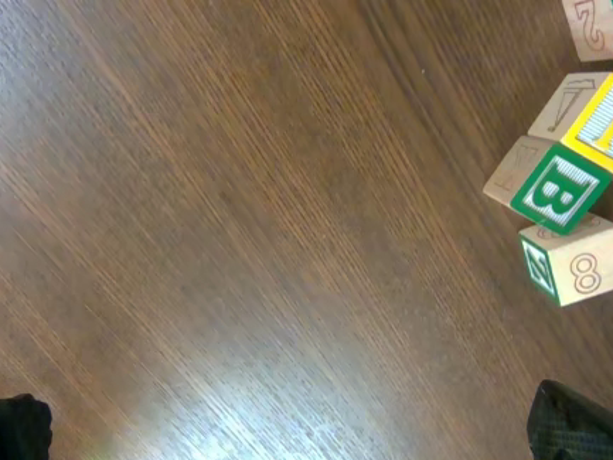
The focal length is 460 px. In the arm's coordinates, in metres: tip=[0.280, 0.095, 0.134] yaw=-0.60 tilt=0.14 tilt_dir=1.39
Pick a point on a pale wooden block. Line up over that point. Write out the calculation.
Pale wooden block: pixel (578, 266)
Where the gripper would land: (290, 230)
Offset right in the picture: about 0.126 m
Offset up in the picture: about -0.003 m
Picture right, in the arm's axes = (cos(yaw), sin(yaw)) = (cos(-0.60), sin(-0.60)) = (0.825, -0.565)
Picture up, in the arm's axes = (-sin(yaw), cos(yaw)) = (0.565, 0.825)
Move = offset right * picture right + offset up * picture up = 0.126 * (0.825, -0.565) + (-0.003) * (0.565, 0.825) = (0.102, -0.074) m
Goal = tip + move = (0.280, 0.095) + (0.102, -0.074) = (0.382, 0.021) m
Distance to move = sqrt(0.102^2 + (-0.074)^2) = 0.126 m
Already lined up (within 0.02 m)? 0.126 >= 0.02, so no
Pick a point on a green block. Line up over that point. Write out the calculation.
Green block: pixel (565, 184)
Where the gripper would land: (290, 230)
Offset right in the picture: about 0.113 m
Offset up in the picture: about 0.031 m
Picture right, in the arm's axes = (cos(yaw), sin(yaw)) = (cos(-0.60), sin(-0.60)) = (0.825, -0.565)
Picture up, in the arm's axes = (-sin(yaw), cos(yaw)) = (0.565, 0.825)
Move = offset right * picture right + offset up * picture up = 0.113 * (0.825, -0.565) + 0.031 * (0.565, 0.825) = (0.111, -0.038) m
Goal = tip + move = (0.280, 0.095) + (0.111, -0.038) = (0.391, 0.057) m
Distance to move = sqrt(0.111^2 + (-0.038)^2) = 0.117 m
Already lined up (within 0.02 m)? 0.117 >= 0.02, so no
